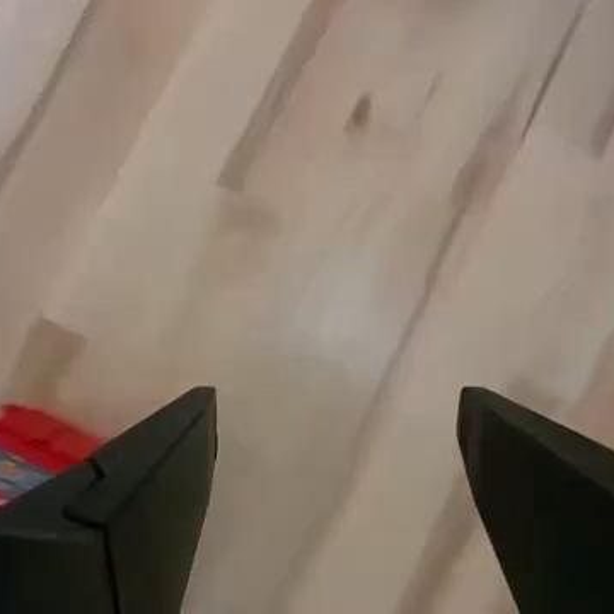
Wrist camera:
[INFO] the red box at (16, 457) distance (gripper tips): 161 mm.
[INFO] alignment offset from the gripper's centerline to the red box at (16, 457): Left 118 mm, down 71 mm.
